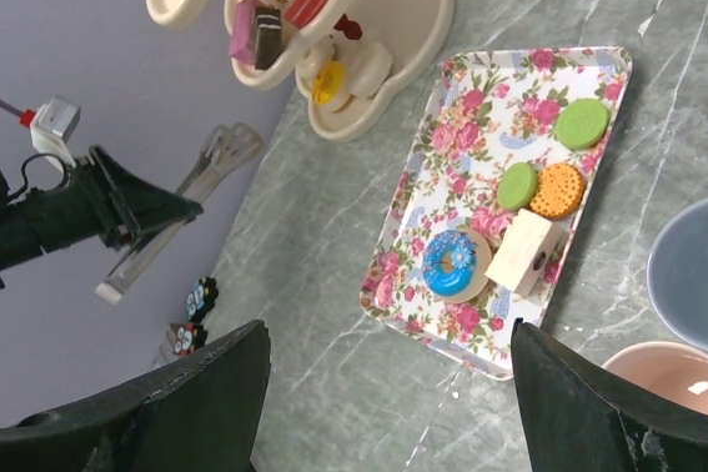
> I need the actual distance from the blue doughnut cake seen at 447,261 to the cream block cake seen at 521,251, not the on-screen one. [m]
Estimated: 0.073 metres.
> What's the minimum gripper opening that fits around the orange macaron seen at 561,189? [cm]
Roughly 4.0 centimetres.
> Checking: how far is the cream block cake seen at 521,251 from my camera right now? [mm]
That's 404 millimetres.
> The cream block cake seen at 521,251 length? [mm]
It's 64 millimetres long.
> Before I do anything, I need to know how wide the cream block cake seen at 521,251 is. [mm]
Looks like 39 millimetres.
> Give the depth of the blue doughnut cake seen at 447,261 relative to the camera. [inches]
It's 17.7 inches away.
